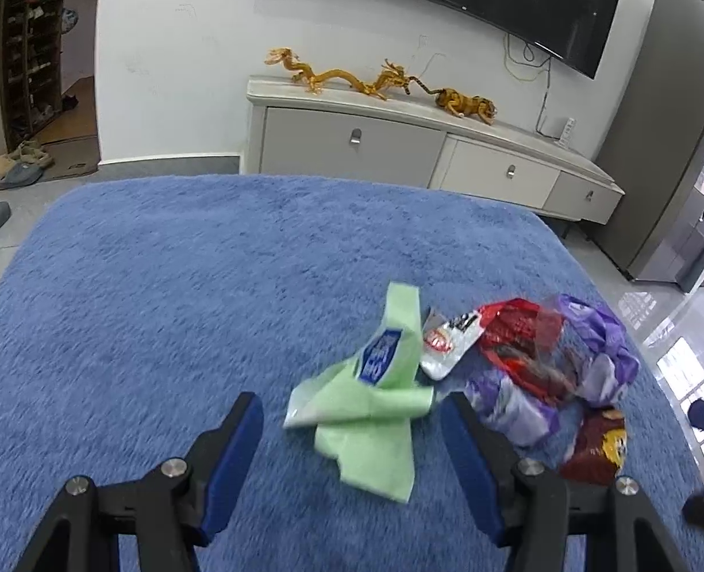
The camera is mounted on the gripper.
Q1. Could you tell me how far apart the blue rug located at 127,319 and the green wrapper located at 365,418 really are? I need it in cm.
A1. 15.6 centimeters

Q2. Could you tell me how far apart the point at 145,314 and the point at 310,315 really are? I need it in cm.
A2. 10.7 centimeters

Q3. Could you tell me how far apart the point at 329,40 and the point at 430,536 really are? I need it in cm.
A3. 130.5 centimeters

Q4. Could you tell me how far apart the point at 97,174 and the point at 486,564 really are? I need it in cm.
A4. 164.5 centimeters

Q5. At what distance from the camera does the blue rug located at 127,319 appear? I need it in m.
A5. 0.187 meters

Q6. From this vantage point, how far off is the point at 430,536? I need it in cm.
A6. 13.4 centimeters

